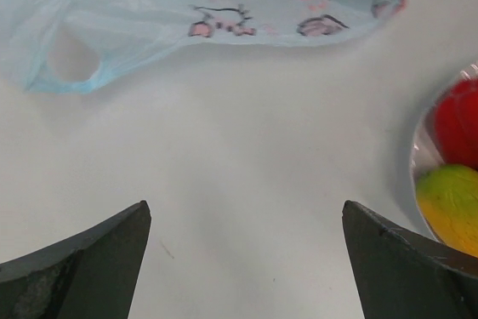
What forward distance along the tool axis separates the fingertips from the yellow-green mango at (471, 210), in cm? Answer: 4.1 centimetres ahead.
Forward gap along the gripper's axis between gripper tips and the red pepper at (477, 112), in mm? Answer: Still 93 millimetres.
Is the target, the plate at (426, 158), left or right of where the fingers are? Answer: Right, as far as I can tell.
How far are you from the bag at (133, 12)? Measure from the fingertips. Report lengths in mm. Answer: 234 millimetres.
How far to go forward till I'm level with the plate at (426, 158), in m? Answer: Approximately 0.105 metres.
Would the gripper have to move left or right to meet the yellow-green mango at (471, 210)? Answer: That's right.
